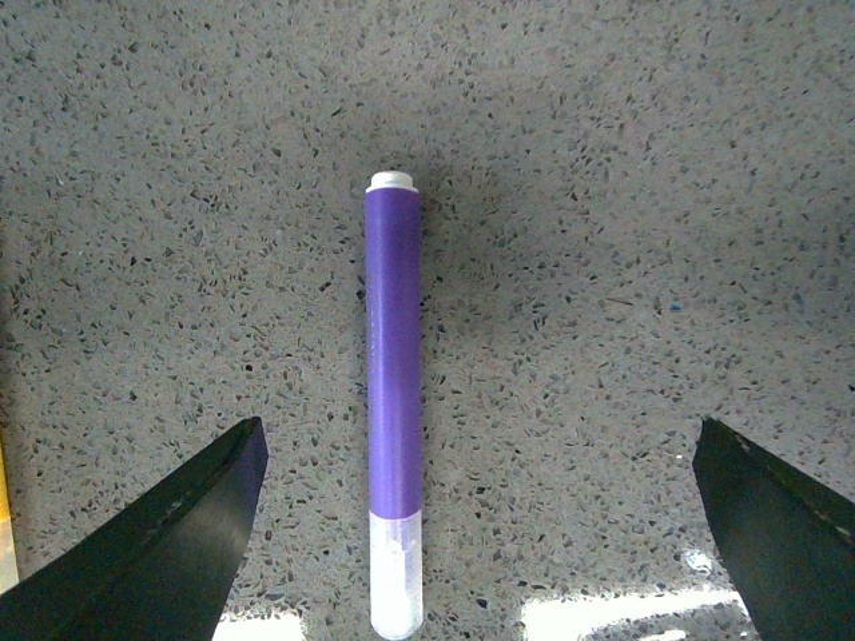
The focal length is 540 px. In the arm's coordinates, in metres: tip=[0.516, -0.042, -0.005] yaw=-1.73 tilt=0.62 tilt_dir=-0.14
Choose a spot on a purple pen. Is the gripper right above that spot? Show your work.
Purple pen: pixel (393, 206)
Where the gripper would land: (454, 418)
Gap right in the picture ≈ -0.020 m
Gap up in the picture ≈ 0.059 m
Picture right, in the arm's axes = (cos(yaw), sin(yaw)) = (cos(-1.73), sin(-1.73)) = (-0.159, -0.987)
Picture up, in the arm's axes = (-sin(yaw), cos(yaw)) = (0.987, -0.159)
Move = gap right × picture right + gap up × picture up = -0.020 × (-0.159, -0.987) + 0.059 × (0.987, -0.159) = (0.061, 0.010) m
Goal = tip + move = (0.516, -0.042) + (0.061, 0.010) = (0.577, -0.032) m
Length of the move = √(0.061² + 0.010²) = 0.062 m
Lined up (within 0.02 m)? 0.062 ≥ 0.02, so no
